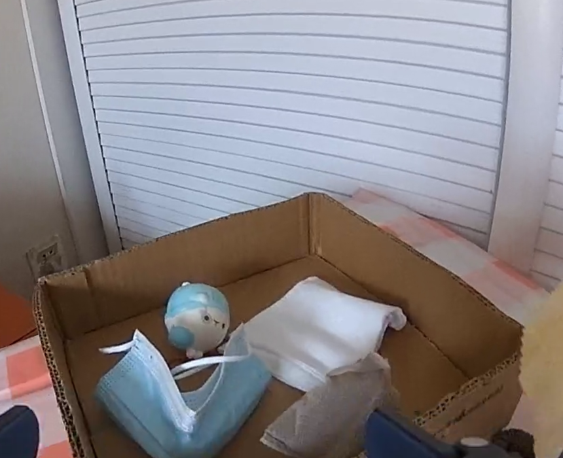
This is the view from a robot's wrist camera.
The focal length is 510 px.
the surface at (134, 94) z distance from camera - 78.4 centimetres.
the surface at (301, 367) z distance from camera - 31.6 centimetres.
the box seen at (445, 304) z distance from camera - 32.6 centimetres.
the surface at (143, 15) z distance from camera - 69.5 centimetres.
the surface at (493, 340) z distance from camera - 28.9 centimetres.
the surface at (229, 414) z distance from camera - 26.3 centimetres.
